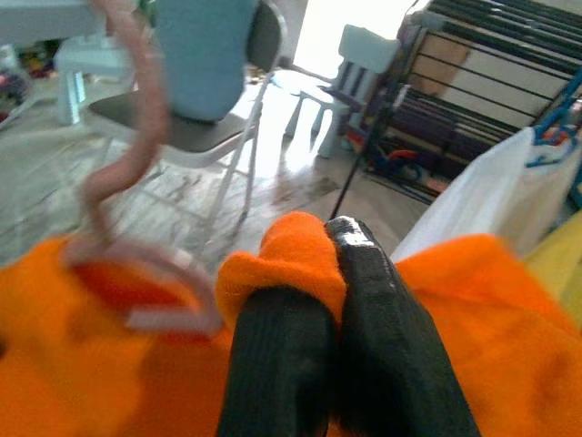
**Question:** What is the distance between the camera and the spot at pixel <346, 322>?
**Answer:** approximately 6.0 cm

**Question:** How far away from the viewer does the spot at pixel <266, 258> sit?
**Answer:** approximately 6.8 cm

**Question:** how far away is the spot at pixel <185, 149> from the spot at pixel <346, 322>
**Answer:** approximately 88.2 cm

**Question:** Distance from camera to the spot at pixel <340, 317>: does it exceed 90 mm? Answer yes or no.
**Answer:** no

